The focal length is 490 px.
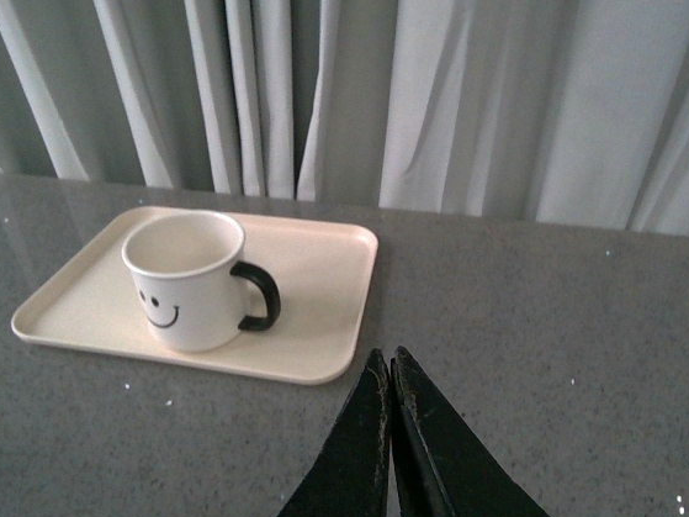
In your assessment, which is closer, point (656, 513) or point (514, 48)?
point (656, 513)

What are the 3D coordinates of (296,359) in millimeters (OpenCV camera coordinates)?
(-39, 82, 400)

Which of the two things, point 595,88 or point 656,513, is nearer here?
point 656,513

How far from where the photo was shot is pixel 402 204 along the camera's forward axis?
0.606 meters

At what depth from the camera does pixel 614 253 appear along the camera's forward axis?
0.532m

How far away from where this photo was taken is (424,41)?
1.527 ft

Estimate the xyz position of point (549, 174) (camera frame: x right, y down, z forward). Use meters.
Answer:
(0.231, -0.095, 0.549)

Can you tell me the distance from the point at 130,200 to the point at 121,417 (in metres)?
0.359

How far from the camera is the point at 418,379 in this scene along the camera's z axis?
0.087m

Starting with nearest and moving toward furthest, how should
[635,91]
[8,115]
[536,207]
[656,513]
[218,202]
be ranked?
[656,513]
[635,91]
[536,207]
[218,202]
[8,115]

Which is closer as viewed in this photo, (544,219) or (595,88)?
(595,88)

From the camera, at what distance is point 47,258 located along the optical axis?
1.727 feet

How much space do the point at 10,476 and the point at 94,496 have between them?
0.202 ft

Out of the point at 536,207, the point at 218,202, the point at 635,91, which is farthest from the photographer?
the point at 218,202

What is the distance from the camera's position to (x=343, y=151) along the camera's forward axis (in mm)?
592

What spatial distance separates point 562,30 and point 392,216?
10.41 inches

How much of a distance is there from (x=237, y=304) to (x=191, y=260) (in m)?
0.080

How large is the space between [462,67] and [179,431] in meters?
0.405

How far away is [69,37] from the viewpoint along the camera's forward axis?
588 millimetres

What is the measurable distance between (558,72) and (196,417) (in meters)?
0.463

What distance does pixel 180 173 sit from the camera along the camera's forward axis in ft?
2.193

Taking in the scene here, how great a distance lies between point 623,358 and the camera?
403 millimetres

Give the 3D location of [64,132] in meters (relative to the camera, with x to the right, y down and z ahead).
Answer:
(-0.364, -0.164, 0.635)
